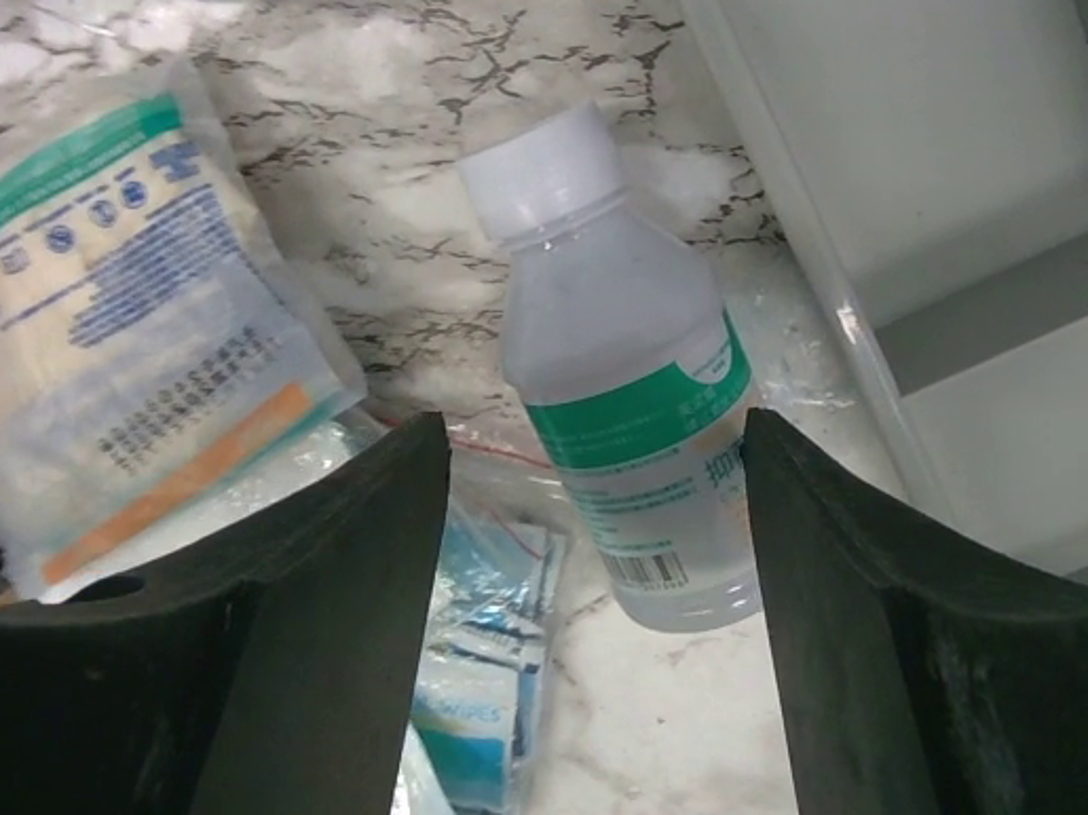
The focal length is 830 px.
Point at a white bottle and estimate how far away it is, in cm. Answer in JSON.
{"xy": [624, 357], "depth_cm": 14.3}
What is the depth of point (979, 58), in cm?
16.5
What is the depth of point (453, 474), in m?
0.201
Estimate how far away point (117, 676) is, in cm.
5.3
